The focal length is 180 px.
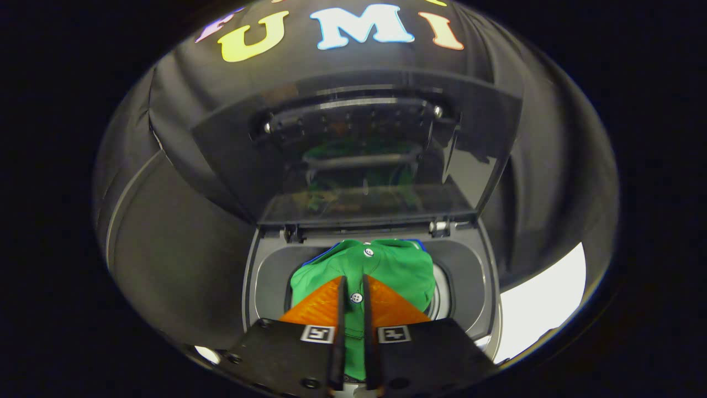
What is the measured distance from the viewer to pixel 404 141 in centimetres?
16.9

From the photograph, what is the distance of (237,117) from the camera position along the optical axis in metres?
0.133

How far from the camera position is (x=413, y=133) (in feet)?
0.527

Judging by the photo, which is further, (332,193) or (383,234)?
(383,234)

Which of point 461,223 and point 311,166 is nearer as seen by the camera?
point 311,166

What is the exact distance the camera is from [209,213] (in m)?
0.241

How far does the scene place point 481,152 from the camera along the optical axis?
0.567 feet

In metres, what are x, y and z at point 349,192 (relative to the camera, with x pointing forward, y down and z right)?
(0.227, -0.021, -0.011)

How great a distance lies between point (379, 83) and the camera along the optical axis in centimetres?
12.1

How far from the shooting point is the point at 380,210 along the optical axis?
256 millimetres

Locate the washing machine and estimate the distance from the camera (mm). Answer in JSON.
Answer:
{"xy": [265, 276], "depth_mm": 257}

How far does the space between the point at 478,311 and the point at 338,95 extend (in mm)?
352

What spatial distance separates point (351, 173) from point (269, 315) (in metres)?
0.289

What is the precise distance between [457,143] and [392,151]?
76mm

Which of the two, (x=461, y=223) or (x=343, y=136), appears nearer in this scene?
(x=343, y=136)

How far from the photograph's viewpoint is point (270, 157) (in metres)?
0.180

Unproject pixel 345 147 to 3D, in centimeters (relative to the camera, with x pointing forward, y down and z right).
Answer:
(17.5, -6.9, -1.3)

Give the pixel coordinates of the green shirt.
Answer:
(397,265)

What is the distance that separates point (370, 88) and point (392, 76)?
0.082 ft
